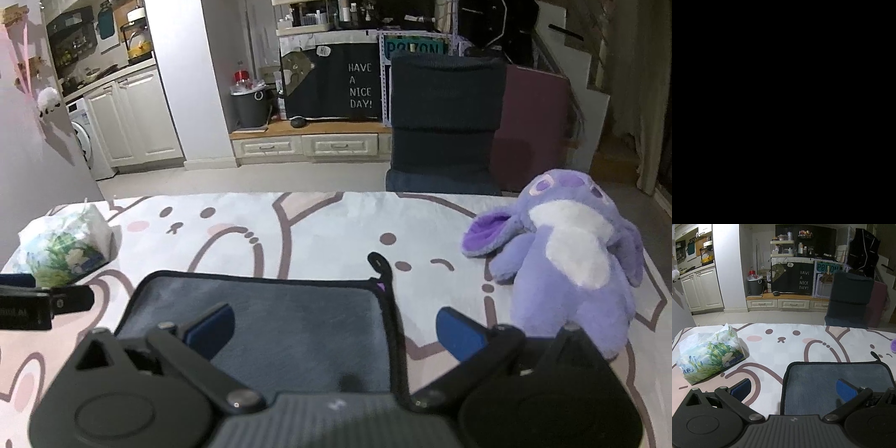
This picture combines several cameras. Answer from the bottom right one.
Q1. Give me the direct distance from the dark grey-blue towel near x=830, y=379 to the dark chair near x=849, y=299. (in m)
A1. 0.92

Q2. camera to the dark grey-blue towel near x=830, y=379 distance pls
(in m)
A2. 0.27

Q3. Depth reading at the dark chair near x=849, y=299 in m?
A3. 0.96

Q4. Find the depth of the cartoon-print cloth near x=811, y=341. (in m)
A4. 0.38

Q5. Depth of pixel x=758, y=257 from the viewer in m?
A5. 1.89

Q6. Checking: how far is pixel x=758, y=257 from the cartoon-print cloth near x=811, y=341 in m?
A6. 2.11

Q7. Estimate the distance from the camera to pixel x=706, y=325. (in m)
A7. 1.86

Q8. How far off is pixel x=696, y=291 from whoever took this picture in m?
A8. 1.85

